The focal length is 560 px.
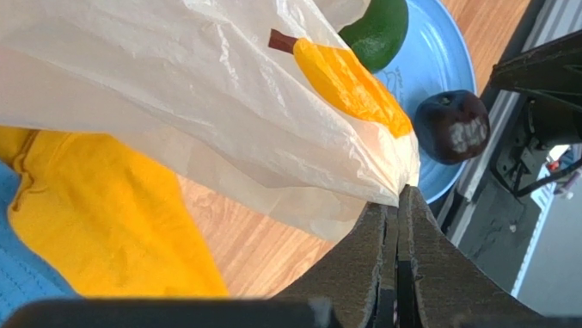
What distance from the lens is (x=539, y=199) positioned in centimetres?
60.0

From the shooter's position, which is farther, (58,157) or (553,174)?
(553,174)

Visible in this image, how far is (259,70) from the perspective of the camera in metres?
0.143

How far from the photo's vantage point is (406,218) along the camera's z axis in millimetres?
119

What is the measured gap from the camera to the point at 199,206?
0.381 metres

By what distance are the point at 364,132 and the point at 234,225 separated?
267 millimetres

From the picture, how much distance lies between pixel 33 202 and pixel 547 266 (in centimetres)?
52.2

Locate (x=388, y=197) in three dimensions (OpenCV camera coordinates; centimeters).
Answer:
(2.3, 0.8, 13.2)

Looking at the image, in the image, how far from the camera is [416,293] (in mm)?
81

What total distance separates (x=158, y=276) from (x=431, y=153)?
24.2cm

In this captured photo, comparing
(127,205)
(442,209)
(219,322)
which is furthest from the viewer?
(442,209)

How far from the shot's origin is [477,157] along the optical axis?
1.794 feet

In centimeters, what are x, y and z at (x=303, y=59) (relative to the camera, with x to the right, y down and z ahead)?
(0.3, -2.6, 14.1)

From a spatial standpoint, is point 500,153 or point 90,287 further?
point 500,153

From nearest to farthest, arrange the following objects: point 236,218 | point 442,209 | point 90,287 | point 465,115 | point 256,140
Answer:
point 256,140 → point 90,287 → point 236,218 → point 465,115 → point 442,209

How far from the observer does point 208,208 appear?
385 millimetres

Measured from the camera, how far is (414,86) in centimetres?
49.3

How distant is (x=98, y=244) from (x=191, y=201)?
0.071 meters

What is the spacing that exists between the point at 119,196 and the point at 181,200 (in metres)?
0.036

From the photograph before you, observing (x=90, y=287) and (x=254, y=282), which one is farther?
(x=254, y=282)

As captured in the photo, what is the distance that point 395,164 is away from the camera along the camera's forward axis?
0.138 metres

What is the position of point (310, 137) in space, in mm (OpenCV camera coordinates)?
(5, -7, 139)
